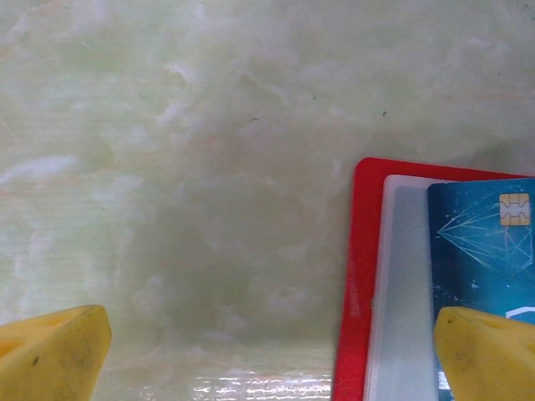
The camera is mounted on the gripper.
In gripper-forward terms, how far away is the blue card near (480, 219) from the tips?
approx. 3.0 centimeters
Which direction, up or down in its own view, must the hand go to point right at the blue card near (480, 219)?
up
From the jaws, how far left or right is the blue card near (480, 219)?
right by 7.3 centimeters
